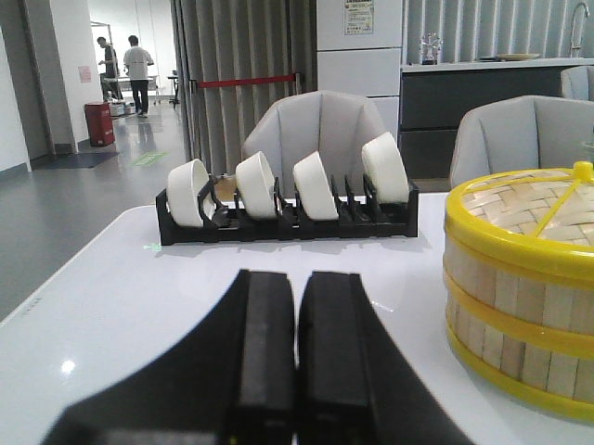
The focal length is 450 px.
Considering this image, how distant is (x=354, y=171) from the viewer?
1502 mm

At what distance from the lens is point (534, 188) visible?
0.399 metres

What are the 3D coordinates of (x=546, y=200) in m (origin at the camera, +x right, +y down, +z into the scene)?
(0.203, -0.001, 0.375)

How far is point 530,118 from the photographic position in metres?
1.097

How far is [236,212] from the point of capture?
2.599ft

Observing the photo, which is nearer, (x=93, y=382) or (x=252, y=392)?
(x=252, y=392)

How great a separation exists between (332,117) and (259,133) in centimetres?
25.8

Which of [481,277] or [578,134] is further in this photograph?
[578,134]

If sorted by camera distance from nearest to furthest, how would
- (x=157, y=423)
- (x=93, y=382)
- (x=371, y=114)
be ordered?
(x=157, y=423), (x=93, y=382), (x=371, y=114)

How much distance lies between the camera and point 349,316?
0.097m

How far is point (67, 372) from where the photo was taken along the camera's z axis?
0.427m

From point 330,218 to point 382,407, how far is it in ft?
2.113

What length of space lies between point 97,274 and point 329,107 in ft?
3.600

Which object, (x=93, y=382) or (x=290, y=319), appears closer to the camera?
(x=290, y=319)

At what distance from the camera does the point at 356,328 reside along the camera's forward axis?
93 mm

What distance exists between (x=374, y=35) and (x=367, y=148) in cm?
262.2

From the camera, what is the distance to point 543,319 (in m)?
0.341

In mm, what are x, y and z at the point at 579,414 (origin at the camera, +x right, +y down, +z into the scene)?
(214, 162, 347)

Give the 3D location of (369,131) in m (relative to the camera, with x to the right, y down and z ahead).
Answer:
(0.232, -0.228, 1.465)

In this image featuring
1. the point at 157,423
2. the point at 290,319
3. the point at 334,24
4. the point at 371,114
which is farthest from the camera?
the point at 334,24

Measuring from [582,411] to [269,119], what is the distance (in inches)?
51.69

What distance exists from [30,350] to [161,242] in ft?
0.906

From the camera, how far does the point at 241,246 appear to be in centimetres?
70.6
